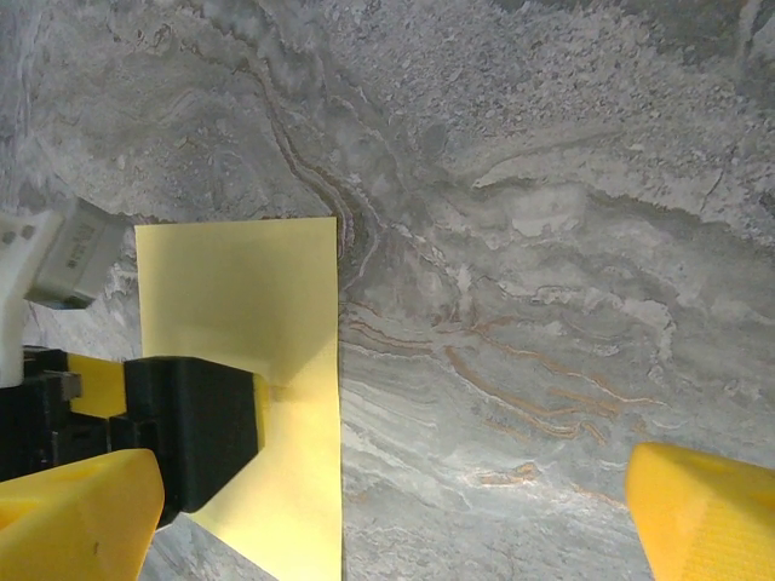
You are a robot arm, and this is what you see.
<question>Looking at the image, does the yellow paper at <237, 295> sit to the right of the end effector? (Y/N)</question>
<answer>N</answer>
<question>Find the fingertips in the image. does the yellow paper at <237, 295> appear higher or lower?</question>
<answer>Higher.</answer>
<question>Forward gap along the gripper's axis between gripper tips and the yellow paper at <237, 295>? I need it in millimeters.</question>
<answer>Approx. 164 millimeters.</answer>
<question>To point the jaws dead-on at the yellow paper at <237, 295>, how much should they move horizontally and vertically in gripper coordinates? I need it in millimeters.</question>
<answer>Left 83 millimeters; down 41 millimeters.</answer>
